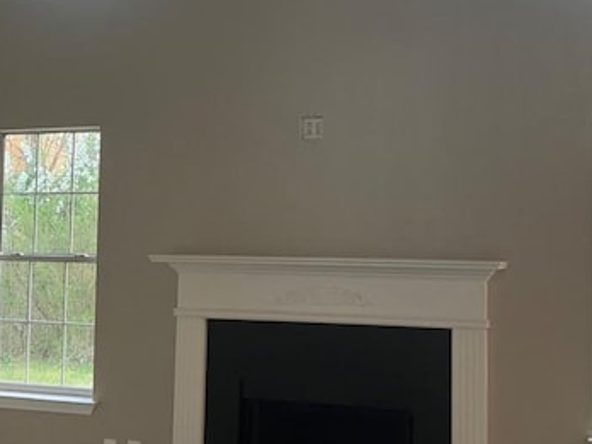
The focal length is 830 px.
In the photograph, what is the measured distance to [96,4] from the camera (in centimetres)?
460

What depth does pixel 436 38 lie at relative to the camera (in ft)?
12.7

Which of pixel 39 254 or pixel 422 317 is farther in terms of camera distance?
pixel 39 254

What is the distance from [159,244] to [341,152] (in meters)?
1.09

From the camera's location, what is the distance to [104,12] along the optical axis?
15.0ft

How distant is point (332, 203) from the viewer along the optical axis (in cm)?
404

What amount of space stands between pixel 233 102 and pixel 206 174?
0.39 m

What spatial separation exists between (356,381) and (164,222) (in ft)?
4.29

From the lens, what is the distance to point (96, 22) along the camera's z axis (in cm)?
459

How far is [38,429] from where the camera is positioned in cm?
463

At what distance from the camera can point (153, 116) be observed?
4.44 m

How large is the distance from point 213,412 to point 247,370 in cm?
28

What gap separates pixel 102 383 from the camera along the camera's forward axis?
449 cm

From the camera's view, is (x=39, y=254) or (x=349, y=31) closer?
(x=349, y=31)

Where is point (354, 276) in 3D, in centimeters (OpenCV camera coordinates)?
(28, 25, 390)

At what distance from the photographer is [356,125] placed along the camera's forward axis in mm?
4003

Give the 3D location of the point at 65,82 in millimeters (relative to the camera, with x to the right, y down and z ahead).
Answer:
(-1238, -756, 4647)

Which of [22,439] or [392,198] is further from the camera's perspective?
[22,439]

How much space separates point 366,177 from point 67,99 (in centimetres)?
176

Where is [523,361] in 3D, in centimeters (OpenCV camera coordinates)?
(101, 62, 366)

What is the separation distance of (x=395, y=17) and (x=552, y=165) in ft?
3.38
